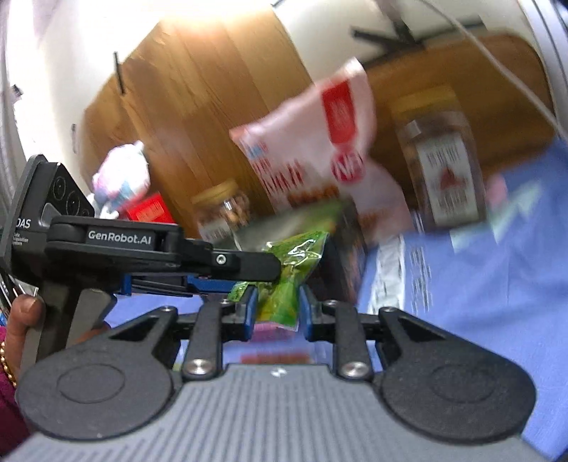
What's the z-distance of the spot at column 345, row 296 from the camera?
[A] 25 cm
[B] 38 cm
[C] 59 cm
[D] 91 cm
A
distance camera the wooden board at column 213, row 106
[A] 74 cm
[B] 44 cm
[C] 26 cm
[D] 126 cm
B
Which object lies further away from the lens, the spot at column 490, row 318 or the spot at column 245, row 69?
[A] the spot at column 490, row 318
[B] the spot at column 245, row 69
B
